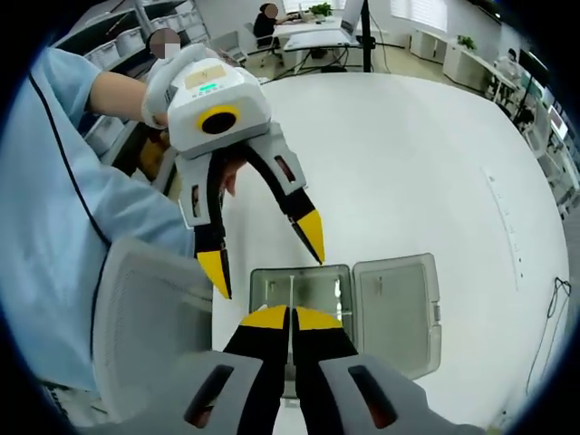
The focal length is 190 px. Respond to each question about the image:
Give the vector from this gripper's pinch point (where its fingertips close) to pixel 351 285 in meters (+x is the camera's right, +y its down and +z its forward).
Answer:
(0.063, 0.009, 0.072)

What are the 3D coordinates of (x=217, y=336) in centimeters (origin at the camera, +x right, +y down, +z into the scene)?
(-10.6, 16.8, 22.9)

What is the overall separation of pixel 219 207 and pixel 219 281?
0.207ft

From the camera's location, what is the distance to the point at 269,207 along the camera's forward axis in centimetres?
30.7

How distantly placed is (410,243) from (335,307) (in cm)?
14.2

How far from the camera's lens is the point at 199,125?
0.312 ft

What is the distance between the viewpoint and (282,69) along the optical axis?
201.4 centimetres

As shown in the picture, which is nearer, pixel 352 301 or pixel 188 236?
pixel 352 301

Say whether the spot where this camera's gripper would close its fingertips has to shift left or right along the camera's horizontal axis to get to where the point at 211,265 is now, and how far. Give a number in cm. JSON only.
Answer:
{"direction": "left", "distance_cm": 6.8}

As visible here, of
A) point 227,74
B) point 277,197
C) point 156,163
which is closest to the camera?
point 227,74

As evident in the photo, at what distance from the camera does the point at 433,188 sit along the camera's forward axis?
0.875 feet

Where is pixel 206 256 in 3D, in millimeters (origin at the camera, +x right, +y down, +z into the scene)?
(-68, 28, 142)

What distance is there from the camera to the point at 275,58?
2.283m

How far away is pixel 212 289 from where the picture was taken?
0.925 ft

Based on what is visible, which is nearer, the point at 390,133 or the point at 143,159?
the point at 390,133

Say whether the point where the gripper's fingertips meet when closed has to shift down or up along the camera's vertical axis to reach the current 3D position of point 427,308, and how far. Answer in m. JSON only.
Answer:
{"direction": "down", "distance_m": 0.047}

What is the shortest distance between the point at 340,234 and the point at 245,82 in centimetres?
22.7

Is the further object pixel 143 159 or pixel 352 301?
pixel 143 159

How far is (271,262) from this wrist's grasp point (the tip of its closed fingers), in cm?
14.5

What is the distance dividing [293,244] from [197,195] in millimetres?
161

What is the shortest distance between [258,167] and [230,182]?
5.0 cm

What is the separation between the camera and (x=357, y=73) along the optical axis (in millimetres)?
480

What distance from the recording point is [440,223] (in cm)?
24.0

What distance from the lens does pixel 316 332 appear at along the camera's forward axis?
0.076 meters

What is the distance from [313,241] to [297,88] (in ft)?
1.691

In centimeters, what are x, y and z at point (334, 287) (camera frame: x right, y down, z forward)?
(5.8, 8.6, 23.6)

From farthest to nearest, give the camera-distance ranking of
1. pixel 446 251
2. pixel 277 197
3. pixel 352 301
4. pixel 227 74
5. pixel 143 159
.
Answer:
1. pixel 143 159
2. pixel 446 251
3. pixel 352 301
4. pixel 277 197
5. pixel 227 74
